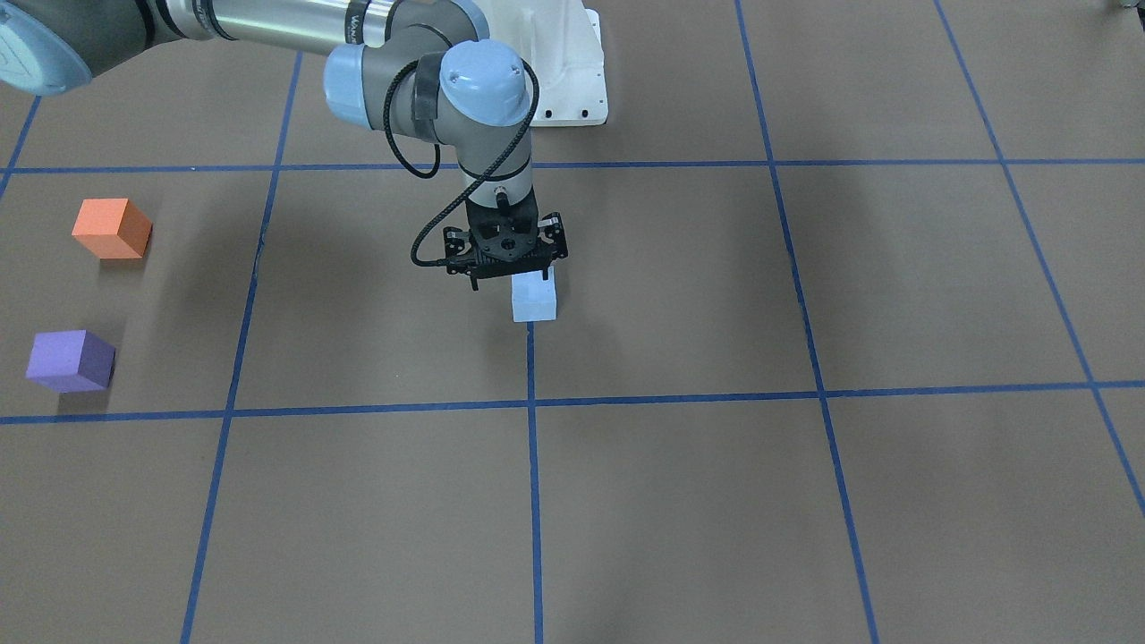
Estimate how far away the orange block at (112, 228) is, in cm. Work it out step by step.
Edge pixels: (112, 199), (112, 258)
Real size ≈ 8.3 cm
Apparent size = 258 - 199 = 59 px
Focal length ≈ 620 px
Depth = focal length × real size / apparent size = 620 × 8.3 / 59 = 87.2 cm
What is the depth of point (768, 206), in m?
0.983
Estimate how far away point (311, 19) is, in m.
0.676
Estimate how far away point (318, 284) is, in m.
0.888
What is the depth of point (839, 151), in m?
1.045
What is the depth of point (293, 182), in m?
0.961
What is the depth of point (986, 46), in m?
1.169
